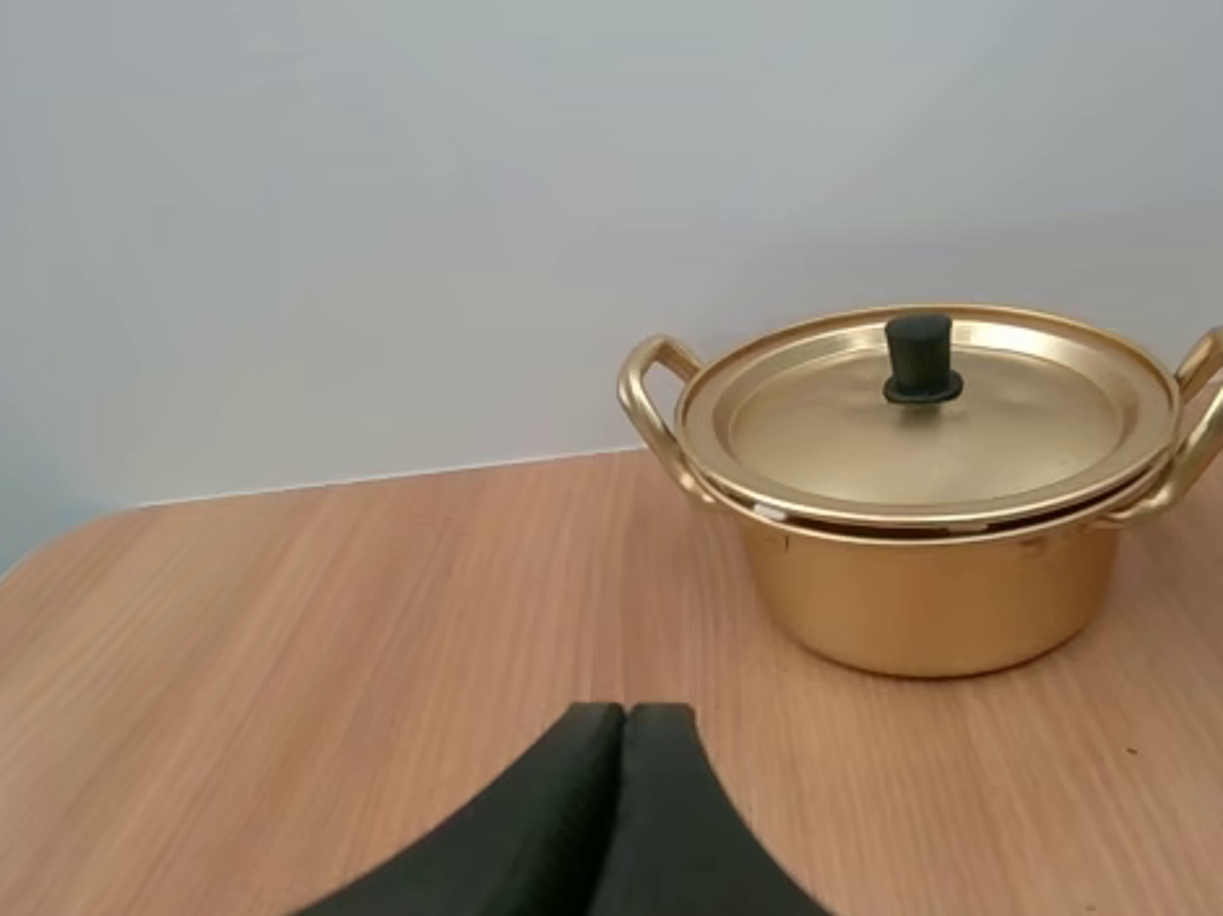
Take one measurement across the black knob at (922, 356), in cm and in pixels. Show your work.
Actual size ≈ 3.0 cm
Edge pixels: (922, 313), (922, 404)
Size in pixels = 404 − 313 = 91 px
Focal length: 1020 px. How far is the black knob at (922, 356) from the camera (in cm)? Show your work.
Depth = focal length × actual size / size in pixels = 1020 × 3.0 / 91 = 33.6 cm
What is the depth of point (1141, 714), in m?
0.31
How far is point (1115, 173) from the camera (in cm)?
44.4
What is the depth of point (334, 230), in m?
0.44
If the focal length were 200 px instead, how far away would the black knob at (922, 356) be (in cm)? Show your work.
Depth = focal length × actual size / size in pixels = 200 × 3.0 / 91 = 6.6 cm
